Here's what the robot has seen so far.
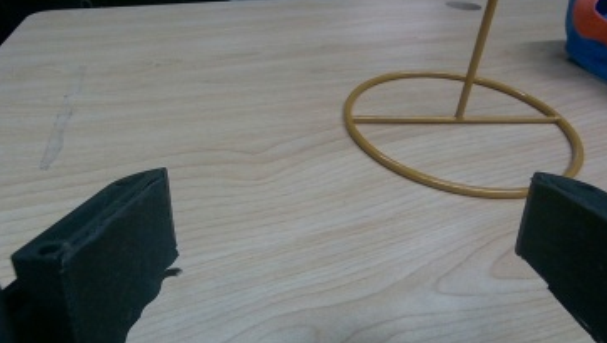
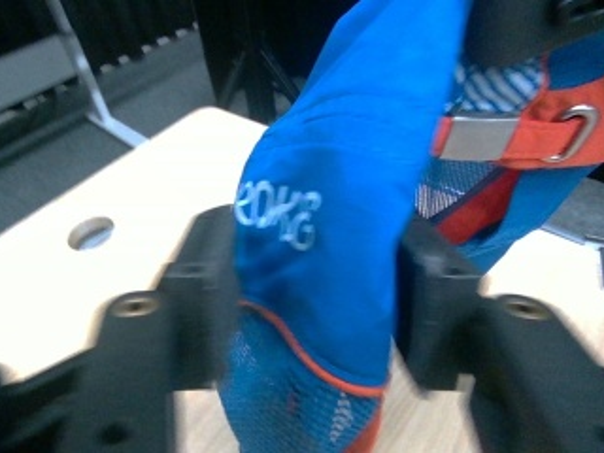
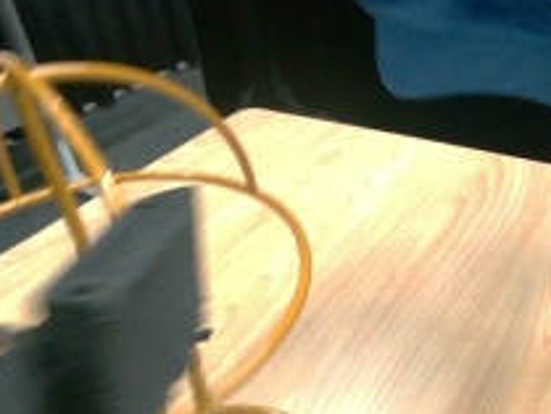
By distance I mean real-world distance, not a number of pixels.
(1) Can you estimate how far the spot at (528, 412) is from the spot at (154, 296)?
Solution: roughly 12.9 inches
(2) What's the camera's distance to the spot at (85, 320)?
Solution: roughly 2.6 inches
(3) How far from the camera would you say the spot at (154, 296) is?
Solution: roughly 3.0 inches
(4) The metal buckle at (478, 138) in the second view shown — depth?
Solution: roughly 5.2 inches
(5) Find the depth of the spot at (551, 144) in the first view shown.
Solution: roughly 9.4 inches
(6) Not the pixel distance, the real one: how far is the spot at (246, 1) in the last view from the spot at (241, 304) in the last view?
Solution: roughly 49.8 inches
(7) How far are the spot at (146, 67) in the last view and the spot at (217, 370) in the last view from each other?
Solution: roughly 95.4 inches
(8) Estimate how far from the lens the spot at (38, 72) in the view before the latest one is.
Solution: roughly 56.9 inches
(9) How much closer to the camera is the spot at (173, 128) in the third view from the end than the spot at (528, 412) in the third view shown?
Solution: 3.3 inches
